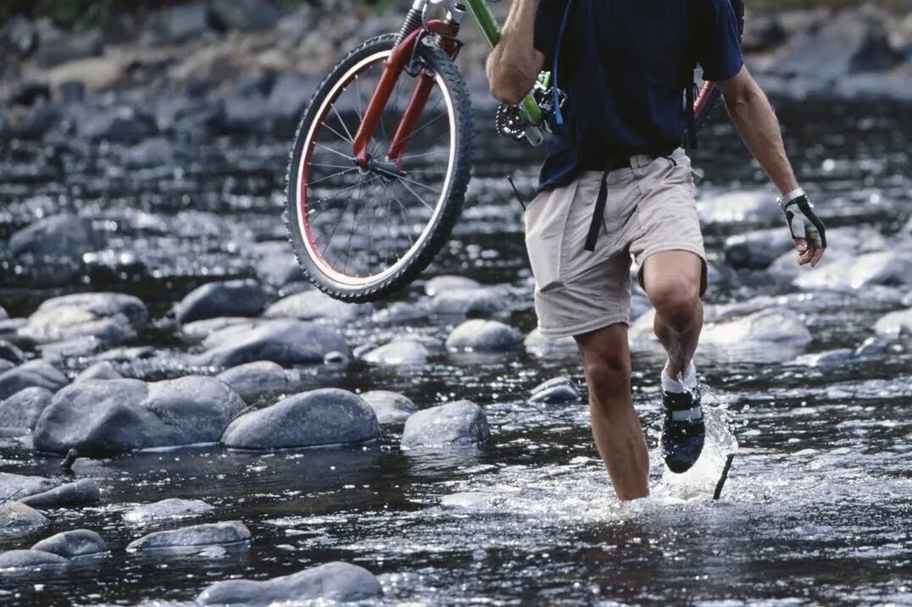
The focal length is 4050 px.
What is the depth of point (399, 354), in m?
20.53
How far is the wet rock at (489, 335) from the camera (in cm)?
2100.0
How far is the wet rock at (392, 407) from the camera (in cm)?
1757.8
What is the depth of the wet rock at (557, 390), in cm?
1814.1
